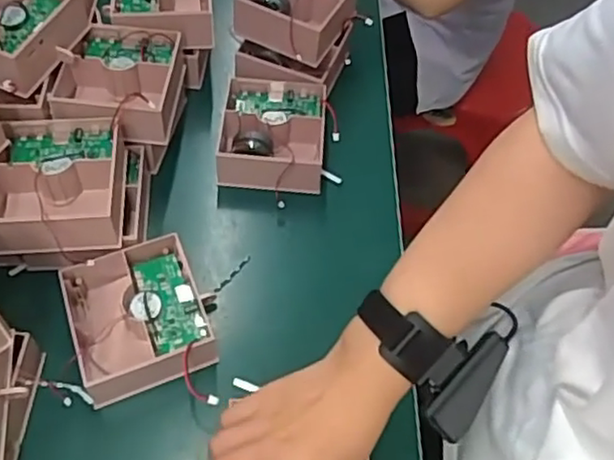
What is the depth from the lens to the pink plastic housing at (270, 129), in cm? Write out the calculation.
Edges: (270, 79), (270, 191)
True size parallel to the image plane ≈ 11.3 cm
Apparent size = 191 - 79 = 112 px
Focal length ≈ 650 px
Depth = focal length * true size / apparent size = 650 * 11.3 / 112 = 65.6 cm
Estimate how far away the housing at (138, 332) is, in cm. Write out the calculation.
Edges: (112, 252), (157, 386)
True size parallel to the image plane ≈ 11.6 cm
Apparent size = sqrt((157 - 112)^2 + (386 - 252)^2) = 141 px
Depth = focal length * true size / apparent size = 650 * 11.6 / 141 = 53.5 cm
